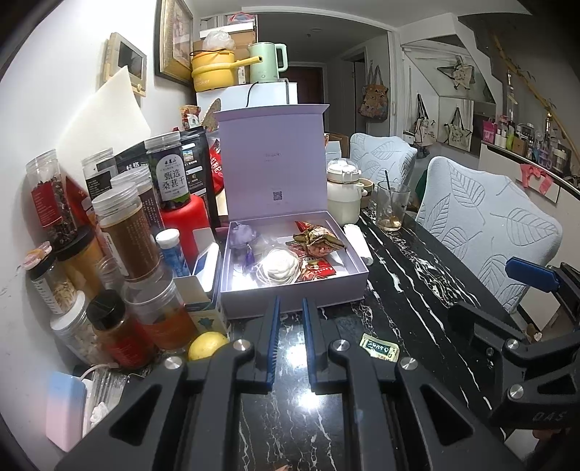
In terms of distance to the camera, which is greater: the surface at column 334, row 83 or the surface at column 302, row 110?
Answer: That would be the surface at column 334, row 83.
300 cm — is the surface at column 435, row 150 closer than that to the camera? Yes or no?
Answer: Yes
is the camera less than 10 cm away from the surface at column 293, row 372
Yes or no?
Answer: No
